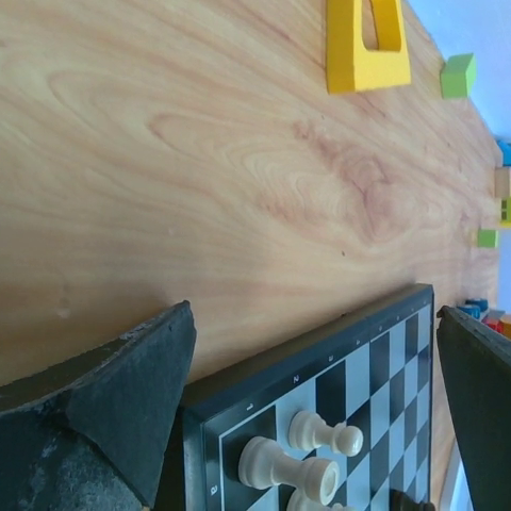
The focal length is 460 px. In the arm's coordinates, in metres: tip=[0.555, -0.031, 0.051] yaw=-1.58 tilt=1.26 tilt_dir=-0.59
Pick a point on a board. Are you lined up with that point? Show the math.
Board: at (348, 373)
Where the gripper would land, going straight down: (219, 308)
Offset right in the picture ≈ 0.080 m
Offset up in the picture ≈ -0.036 m
Picture right, in the arm's axes = (cos(yaw), sin(yaw)) = (cos(-1.58), sin(-1.58)) = (-0.009, -1.000)
Picture up, in the arm's axes = (-sin(yaw), cos(yaw)) = (1.000, -0.009)
Move = offset right × picture right + offset up × picture up = 0.080 × (-0.009, -1.000) + (-0.036) × (1.000, -0.009) = (-0.037, -0.080) m
New position = tip + move = (0.555, -0.031) + (-0.037, -0.080) = (0.518, -0.111) m
Length of the move = √((-0.037)² + (-0.080)²) = 0.088 m
Lined up (within 0.02 m)? 0.088 ≥ 0.02, so no
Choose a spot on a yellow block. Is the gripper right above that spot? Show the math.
Yellow block: at (361, 69)
Where the gripper would land, going straight down: (219, 308)
Offset right in the picture ≈ 0.084 m
Offset up in the picture ≈ 0.119 m
Picture right, in the arm's axes = (cos(yaw), sin(yaw)) = (cos(-1.58), sin(-1.58)) = (-0.009, -1.000)
Picture up, in the arm's axes = (-sin(yaw), cos(yaw)) = (1.000, -0.009)
Move = offset right × picture right + offset up × picture up = 0.084 × (-0.009, -1.000) + 0.119 × (1.000, -0.009) = (0.118, -0.085) m
New position = tip + move = (0.555, -0.031) + (0.118, -0.085) = (0.673, -0.116) m
Length of the move = √(0.118² + (-0.085)²) = 0.145 m
Lined up (within 0.02 m)? 0.145 ≥ 0.02, so no
